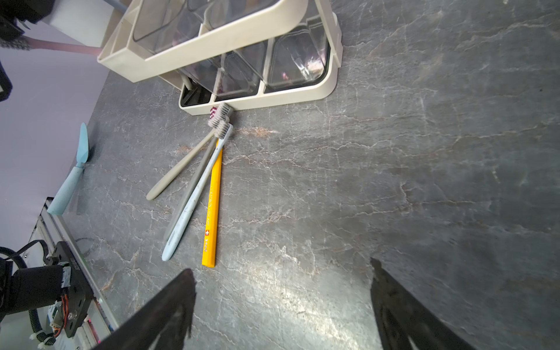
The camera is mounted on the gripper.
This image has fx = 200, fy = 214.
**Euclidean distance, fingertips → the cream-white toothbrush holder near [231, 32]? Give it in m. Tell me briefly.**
The gap is 0.152 metres.

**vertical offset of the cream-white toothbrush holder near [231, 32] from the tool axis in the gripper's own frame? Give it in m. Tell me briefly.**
It's 0.107 metres up in the gripper's frame.

